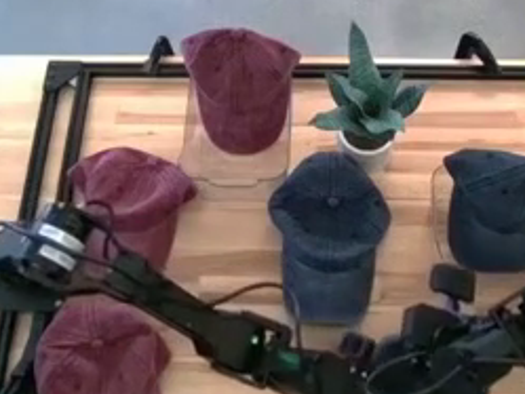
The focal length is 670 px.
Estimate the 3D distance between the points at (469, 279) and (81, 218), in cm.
47.5
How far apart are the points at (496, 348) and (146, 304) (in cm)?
36.7
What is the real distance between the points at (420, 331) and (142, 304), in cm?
31.0
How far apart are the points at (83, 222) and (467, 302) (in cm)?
47.3
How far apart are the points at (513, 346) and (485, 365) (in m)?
0.051
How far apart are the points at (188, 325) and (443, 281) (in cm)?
31.4
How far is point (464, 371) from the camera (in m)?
0.684
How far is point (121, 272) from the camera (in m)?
0.698
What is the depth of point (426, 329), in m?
0.768
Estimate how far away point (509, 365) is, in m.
0.700
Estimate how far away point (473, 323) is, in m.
0.776
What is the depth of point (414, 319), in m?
0.767
